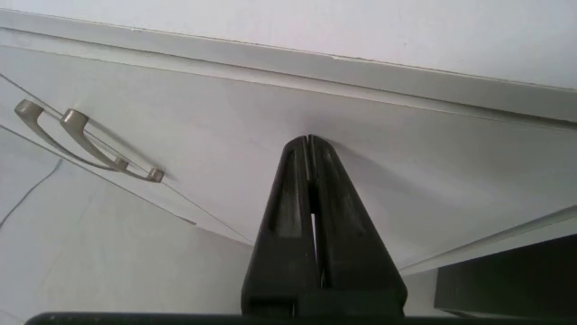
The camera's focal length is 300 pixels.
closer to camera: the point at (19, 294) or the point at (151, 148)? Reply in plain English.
The point at (151, 148) is closest.
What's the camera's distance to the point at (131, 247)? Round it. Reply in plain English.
Somewhere near 102 cm.
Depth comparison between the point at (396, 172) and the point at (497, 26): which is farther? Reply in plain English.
Probably the point at (396, 172).
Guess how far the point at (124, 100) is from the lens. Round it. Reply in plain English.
The depth is 16 cm.
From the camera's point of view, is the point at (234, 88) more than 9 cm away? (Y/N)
Y
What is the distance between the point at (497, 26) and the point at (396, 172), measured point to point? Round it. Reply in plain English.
roughly 7 cm
